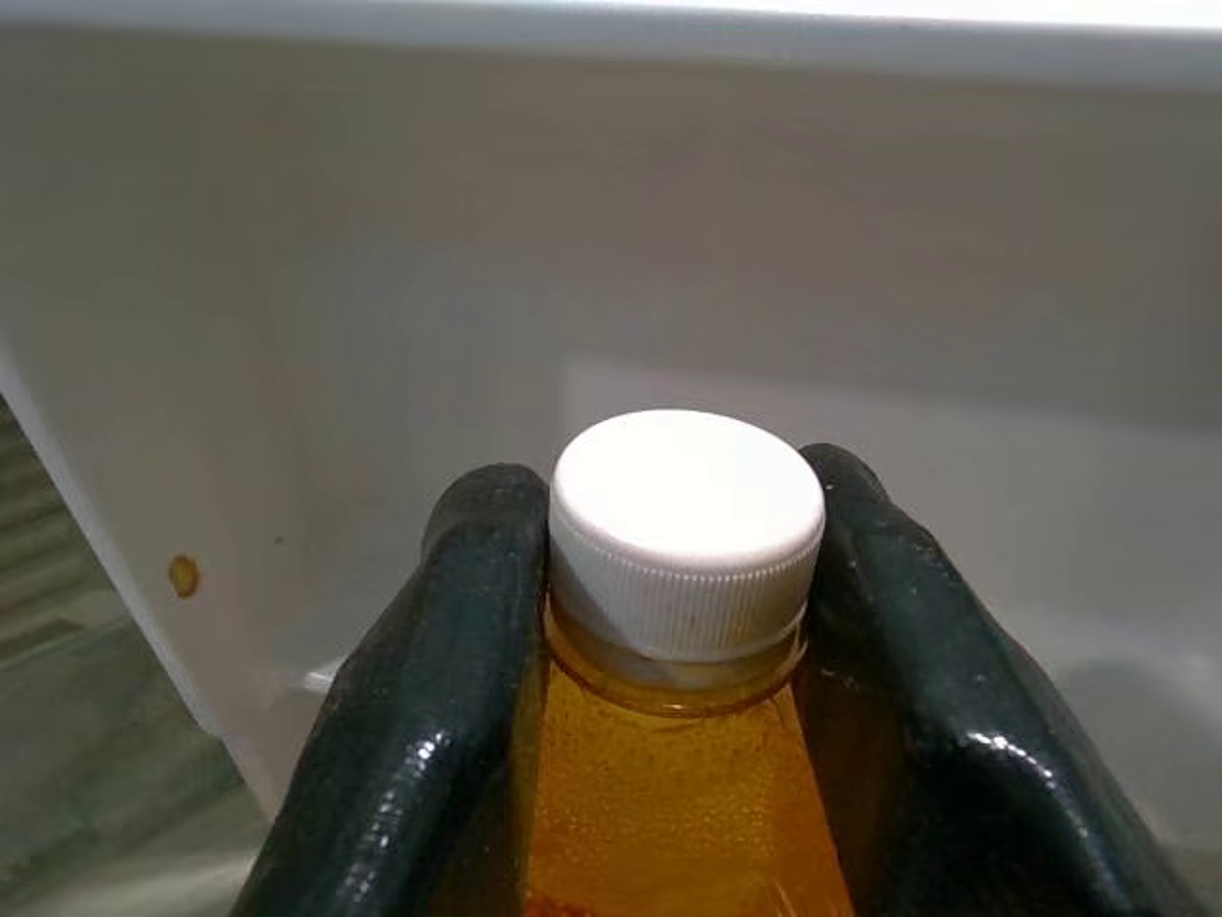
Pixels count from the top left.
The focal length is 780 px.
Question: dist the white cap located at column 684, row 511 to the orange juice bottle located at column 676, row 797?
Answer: about 3.1 cm

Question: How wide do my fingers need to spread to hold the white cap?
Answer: about 2.5 cm

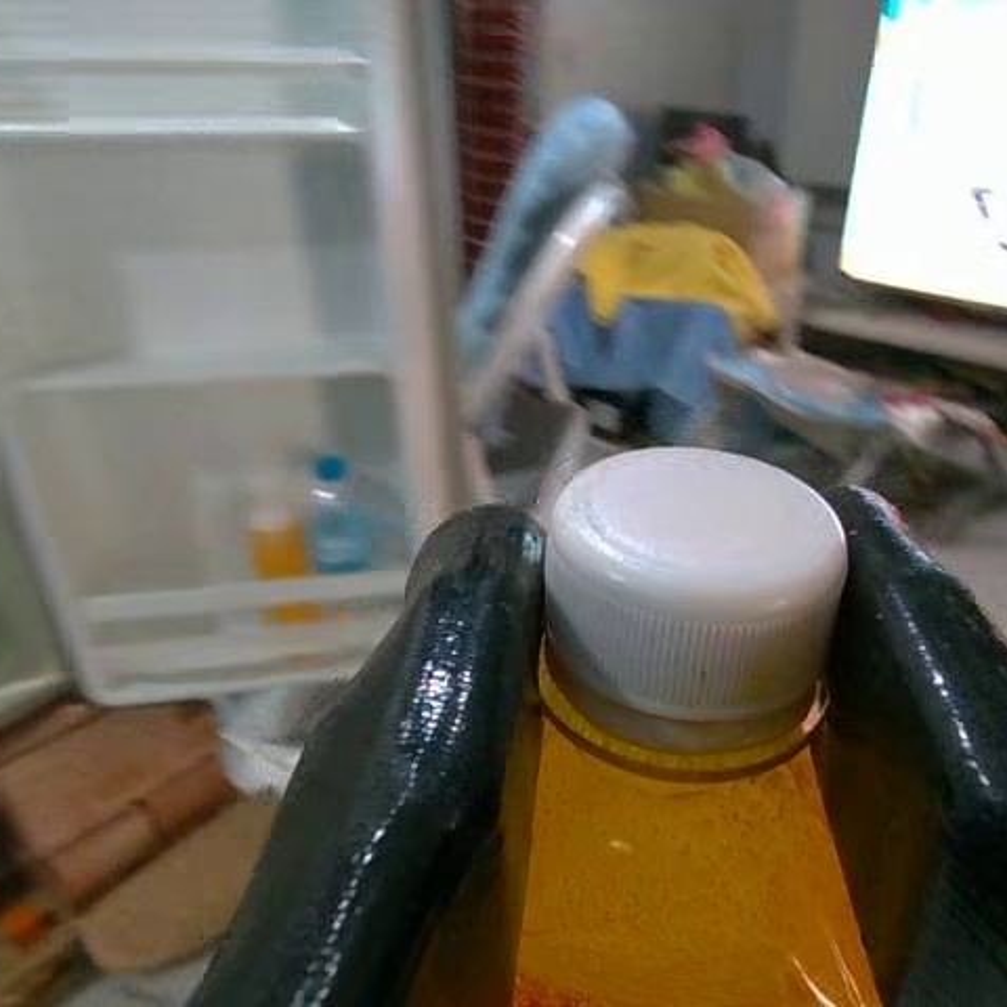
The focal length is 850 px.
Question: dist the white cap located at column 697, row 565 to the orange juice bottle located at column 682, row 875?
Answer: about 3.3 cm

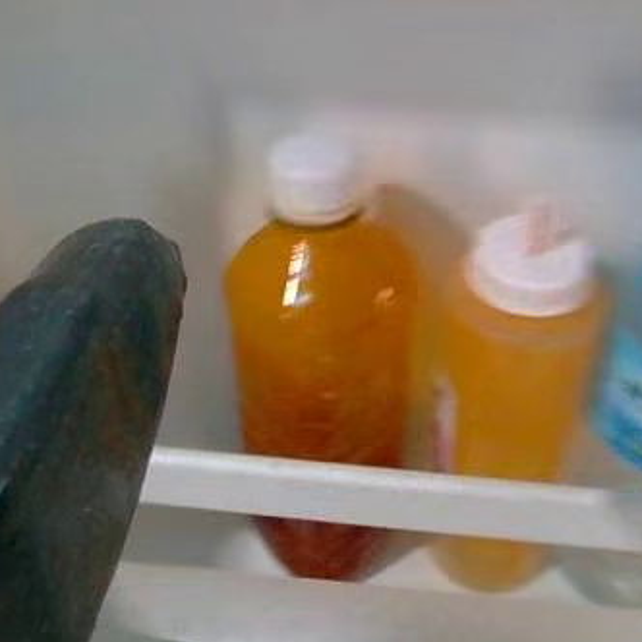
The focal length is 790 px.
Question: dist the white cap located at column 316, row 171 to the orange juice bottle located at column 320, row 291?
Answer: about 4.1 cm

